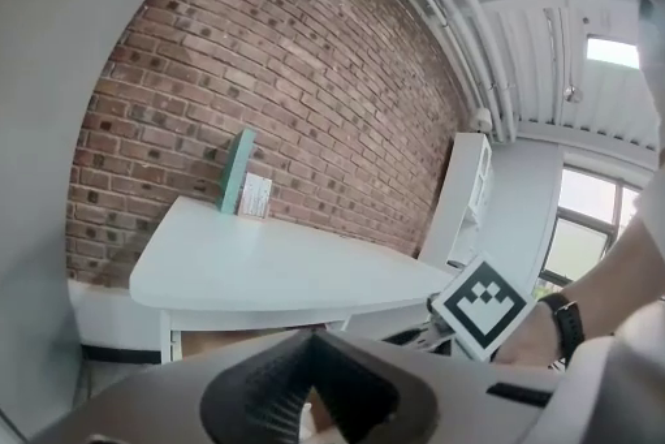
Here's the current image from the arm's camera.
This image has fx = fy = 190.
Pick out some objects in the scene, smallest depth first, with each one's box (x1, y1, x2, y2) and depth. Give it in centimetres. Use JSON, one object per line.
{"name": "teal box", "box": [216, 129, 255, 214], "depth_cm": 51.9}
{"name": "white cabinet", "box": [419, 133, 493, 272], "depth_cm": 129.2}

